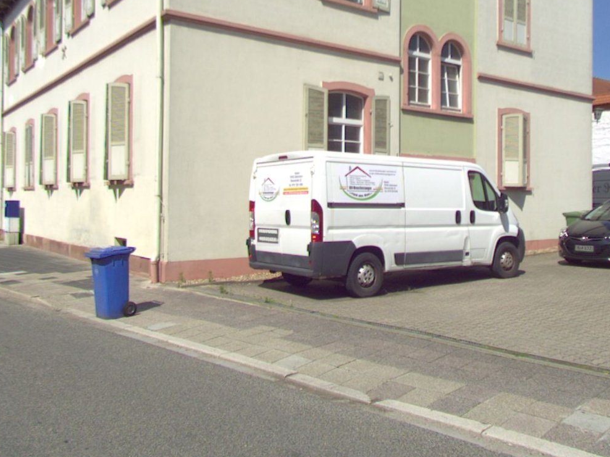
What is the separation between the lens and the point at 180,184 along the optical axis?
10730mm

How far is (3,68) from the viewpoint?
76.2 feet

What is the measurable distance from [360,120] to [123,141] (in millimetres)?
4875

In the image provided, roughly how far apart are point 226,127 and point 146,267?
2814 millimetres

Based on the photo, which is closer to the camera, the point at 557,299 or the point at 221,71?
the point at 557,299

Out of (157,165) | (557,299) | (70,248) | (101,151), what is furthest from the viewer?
(70,248)

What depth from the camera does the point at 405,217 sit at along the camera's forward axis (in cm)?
981

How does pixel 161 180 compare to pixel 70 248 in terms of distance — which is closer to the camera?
pixel 161 180

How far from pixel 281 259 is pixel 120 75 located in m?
5.47

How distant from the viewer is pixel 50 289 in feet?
35.4

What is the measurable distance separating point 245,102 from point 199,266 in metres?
3.04

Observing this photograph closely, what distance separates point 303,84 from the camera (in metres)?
12.1

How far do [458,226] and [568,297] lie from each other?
84.9 inches

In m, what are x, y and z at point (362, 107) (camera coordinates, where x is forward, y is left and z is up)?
(13.17, -1.25, 2.54)

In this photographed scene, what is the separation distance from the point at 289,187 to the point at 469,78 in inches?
304

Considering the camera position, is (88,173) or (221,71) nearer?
(221,71)

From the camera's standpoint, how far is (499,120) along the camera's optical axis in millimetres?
15642

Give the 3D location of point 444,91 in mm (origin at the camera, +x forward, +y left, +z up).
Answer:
(14940, -3471, 3298)

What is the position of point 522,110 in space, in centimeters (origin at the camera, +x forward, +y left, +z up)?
(1622, -590, 312)

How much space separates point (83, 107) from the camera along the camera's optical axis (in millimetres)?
14430

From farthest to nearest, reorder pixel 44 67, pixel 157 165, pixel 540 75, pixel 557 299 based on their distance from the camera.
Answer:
pixel 44 67, pixel 540 75, pixel 157 165, pixel 557 299

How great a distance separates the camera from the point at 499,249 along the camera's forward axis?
442 inches

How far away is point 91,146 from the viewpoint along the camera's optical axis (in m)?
14.2
